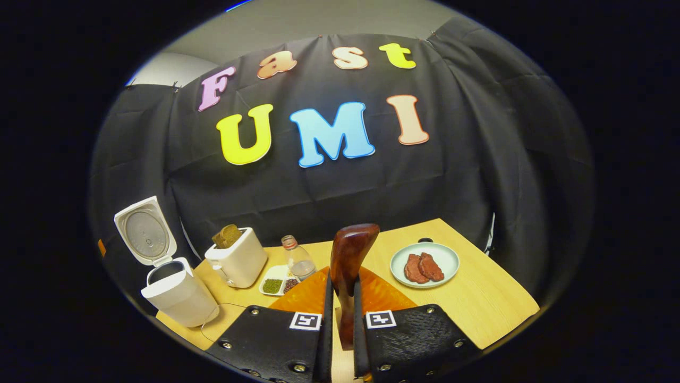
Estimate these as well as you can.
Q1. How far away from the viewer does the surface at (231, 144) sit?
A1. ~0.708 m.

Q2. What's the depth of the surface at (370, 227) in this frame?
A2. ~0.097 m.

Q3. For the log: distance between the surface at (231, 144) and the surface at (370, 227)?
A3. ~0.900 m.

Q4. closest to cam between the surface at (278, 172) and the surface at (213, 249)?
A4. The surface at (213, 249).

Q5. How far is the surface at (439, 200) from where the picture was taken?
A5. ~0.775 m.

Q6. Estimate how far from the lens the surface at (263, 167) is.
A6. ~0.767 m.

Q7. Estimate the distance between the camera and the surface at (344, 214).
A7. ~0.822 m.

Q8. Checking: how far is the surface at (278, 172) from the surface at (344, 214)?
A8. ~0.393 m.

